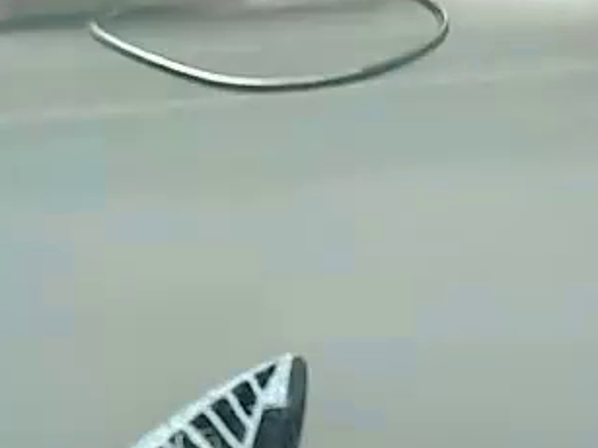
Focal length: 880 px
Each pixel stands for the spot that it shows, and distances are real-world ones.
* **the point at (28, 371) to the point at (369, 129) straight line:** 18cm
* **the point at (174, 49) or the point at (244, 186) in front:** the point at (174, 49)
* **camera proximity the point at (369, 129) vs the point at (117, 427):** the point at (369, 129)
